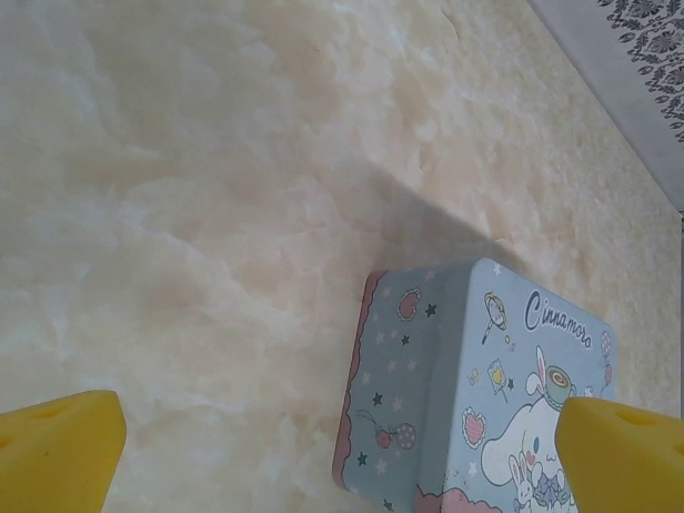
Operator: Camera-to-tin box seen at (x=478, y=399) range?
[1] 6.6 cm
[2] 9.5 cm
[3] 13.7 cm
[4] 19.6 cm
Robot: [4]
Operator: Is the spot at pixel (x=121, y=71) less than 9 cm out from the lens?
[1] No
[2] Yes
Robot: [1]
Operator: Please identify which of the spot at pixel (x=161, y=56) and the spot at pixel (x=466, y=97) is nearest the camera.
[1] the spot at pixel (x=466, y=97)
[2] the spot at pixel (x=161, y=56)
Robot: [2]
